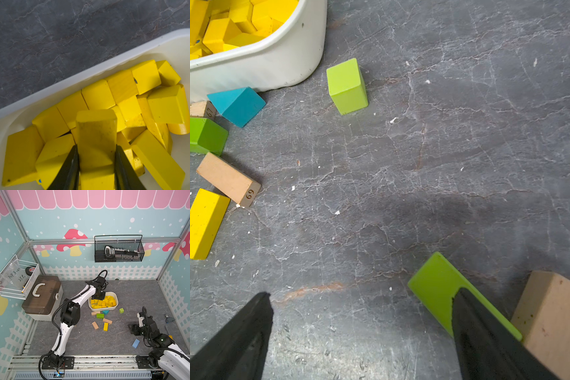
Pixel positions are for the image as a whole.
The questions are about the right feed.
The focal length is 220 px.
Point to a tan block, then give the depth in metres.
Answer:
(562,321), 0.129 metres

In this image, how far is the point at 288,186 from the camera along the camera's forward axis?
0.21m

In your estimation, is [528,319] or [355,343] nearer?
[528,319]

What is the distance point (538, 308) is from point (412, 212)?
0.09 metres

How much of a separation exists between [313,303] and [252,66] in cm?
21.0

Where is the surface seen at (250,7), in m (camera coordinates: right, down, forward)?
(-0.162, -0.212, 0.256)

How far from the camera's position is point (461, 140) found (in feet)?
0.64

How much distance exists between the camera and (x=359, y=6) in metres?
0.26

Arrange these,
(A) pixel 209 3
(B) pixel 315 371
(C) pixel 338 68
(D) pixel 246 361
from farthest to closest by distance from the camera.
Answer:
(A) pixel 209 3 > (C) pixel 338 68 > (B) pixel 315 371 > (D) pixel 246 361

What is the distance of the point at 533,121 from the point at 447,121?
0.210 ft

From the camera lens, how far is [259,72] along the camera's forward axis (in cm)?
20.8

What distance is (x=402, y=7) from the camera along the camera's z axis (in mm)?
243

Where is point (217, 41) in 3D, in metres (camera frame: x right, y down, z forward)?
(-0.183, -0.156, 0.228)

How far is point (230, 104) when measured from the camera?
8.50 inches

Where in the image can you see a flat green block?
(434, 286)

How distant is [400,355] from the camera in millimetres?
163

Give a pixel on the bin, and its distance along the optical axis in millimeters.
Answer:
(258,65), 200 millimeters

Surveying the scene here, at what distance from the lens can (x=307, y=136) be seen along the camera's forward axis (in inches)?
8.80

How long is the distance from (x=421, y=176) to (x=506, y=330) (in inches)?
4.99

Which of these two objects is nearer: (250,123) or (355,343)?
(355,343)
